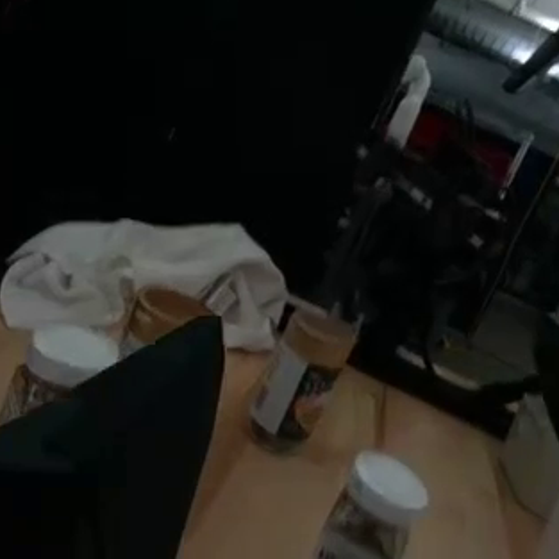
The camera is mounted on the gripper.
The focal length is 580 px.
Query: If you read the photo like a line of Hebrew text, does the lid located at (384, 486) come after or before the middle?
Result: before
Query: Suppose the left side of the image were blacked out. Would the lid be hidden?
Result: no
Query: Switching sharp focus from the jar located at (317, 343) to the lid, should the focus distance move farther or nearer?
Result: nearer
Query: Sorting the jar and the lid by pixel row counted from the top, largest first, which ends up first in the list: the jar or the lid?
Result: the lid
